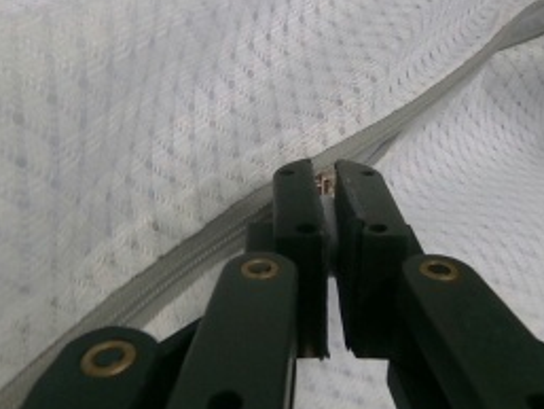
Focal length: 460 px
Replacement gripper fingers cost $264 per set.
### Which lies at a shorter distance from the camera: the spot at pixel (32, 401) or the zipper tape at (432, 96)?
The spot at pixel (32, 401) is closer to the camera.

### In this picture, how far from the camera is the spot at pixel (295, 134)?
14.5cm from the camera.

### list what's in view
A dark gripper, a grey zipper and white textured mesh fabric.

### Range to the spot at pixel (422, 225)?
16.0cm.

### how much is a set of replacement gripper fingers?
$264 per set

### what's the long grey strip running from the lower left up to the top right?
It's a zipper.

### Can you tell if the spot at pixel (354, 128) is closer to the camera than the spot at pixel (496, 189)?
yes

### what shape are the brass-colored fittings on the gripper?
They're round rings.

